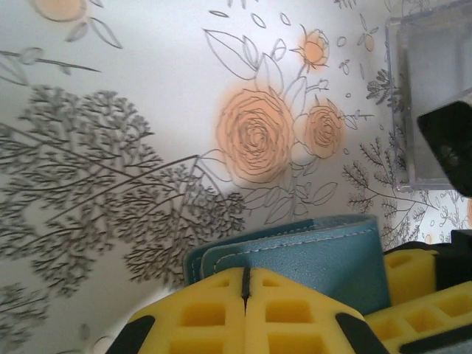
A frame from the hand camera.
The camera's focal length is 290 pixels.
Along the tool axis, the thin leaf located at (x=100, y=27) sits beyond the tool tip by 2.6 centimetres.
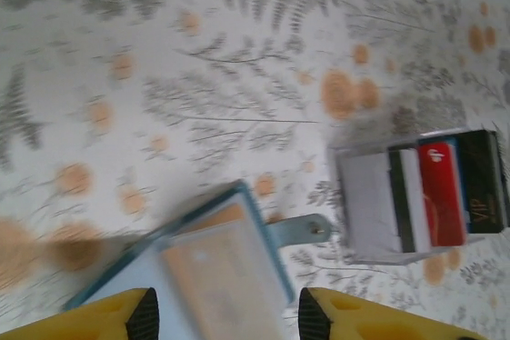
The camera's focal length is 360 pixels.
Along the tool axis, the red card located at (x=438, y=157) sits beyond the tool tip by 19.7 centimetres.
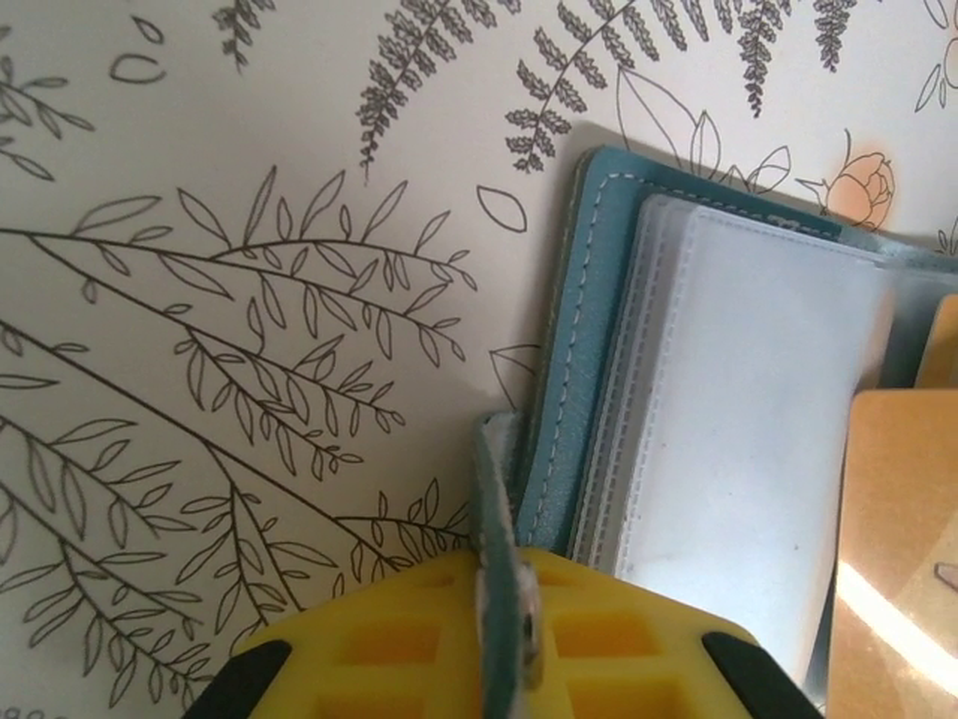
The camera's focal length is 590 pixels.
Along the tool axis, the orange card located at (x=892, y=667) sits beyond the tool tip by 0.6 centimetres.
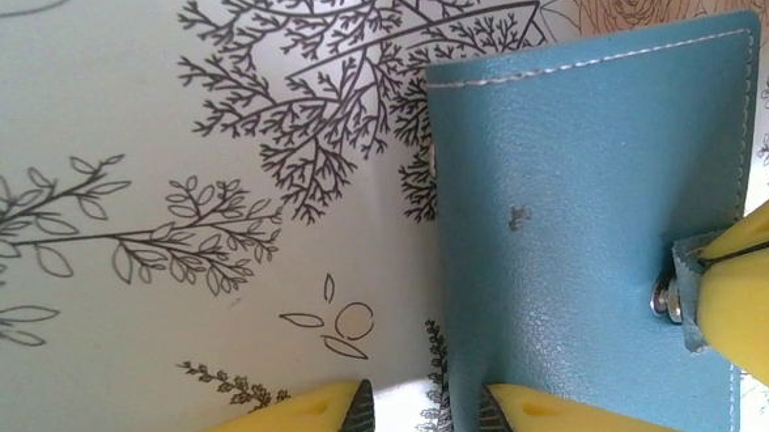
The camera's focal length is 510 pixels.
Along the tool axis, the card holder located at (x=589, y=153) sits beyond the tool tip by 1.0 centimetres.
